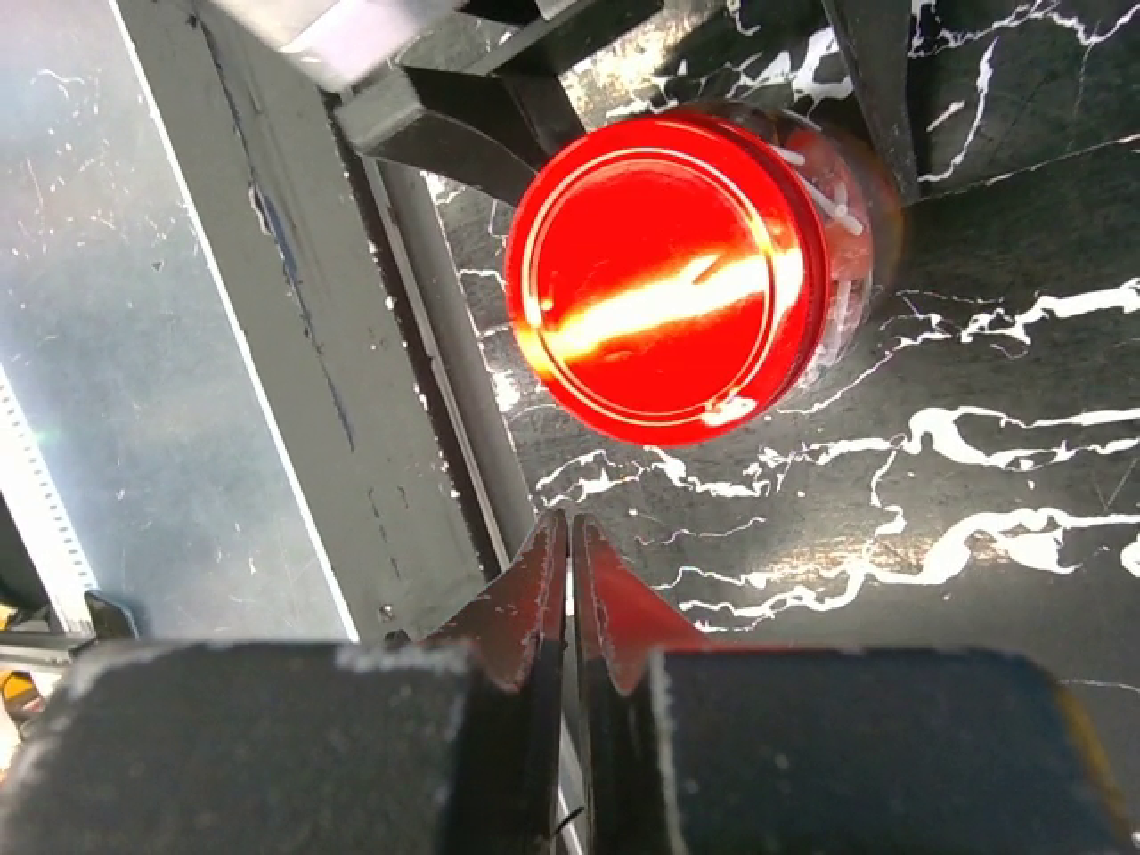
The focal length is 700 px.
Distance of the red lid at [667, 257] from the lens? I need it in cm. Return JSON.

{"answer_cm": 12.8}

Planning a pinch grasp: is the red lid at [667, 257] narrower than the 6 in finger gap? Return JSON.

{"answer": true}

